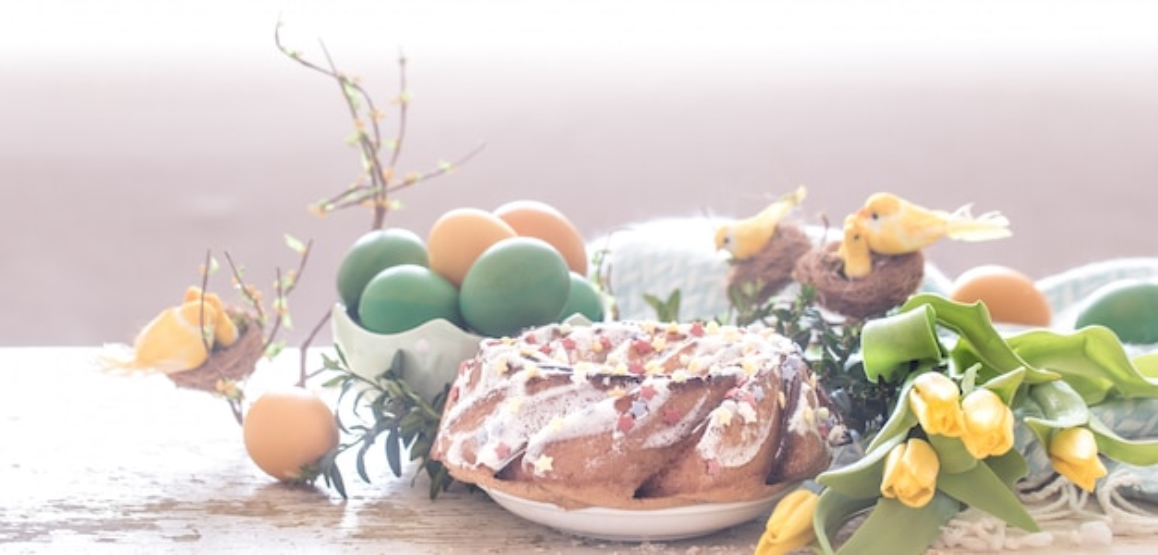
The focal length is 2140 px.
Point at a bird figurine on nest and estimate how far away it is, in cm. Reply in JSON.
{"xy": [916, 226], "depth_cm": 135.3}
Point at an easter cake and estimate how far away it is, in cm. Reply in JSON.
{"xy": [635, 415], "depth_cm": 112.9}
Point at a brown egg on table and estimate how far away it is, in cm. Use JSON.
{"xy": [1003, 295], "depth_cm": 137.9}
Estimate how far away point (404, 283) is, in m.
1.30
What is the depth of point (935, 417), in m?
1.09
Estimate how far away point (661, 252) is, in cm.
167.6
